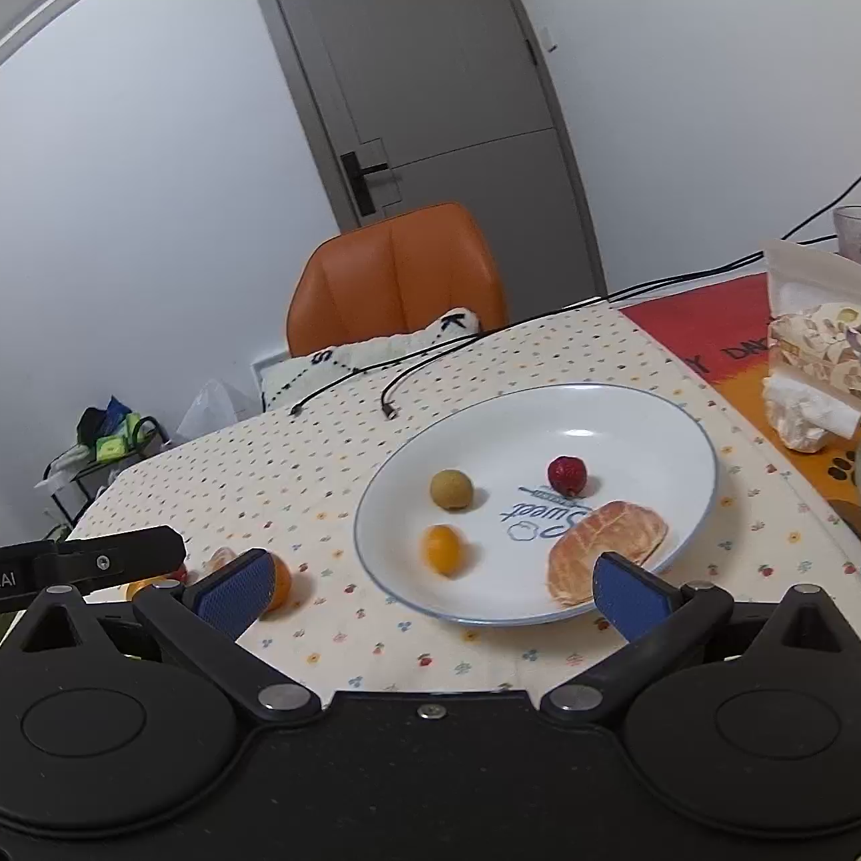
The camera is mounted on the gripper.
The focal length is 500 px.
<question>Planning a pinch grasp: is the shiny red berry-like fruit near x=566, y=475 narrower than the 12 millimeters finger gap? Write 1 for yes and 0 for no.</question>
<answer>0</answer>
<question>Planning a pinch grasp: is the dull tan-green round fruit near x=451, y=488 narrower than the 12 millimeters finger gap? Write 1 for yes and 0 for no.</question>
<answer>0</answer>
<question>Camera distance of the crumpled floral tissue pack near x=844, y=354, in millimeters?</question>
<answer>Approximately 246 millimeters</answer>
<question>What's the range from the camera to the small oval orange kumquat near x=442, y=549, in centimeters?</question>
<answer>Approximately 26.8 centimeters</answer>
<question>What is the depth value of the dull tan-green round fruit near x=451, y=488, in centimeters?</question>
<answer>Approximately 30.8 centimeters</answer>
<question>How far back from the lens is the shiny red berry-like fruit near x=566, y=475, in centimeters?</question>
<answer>Approximately 28.7 centimeters</answer>
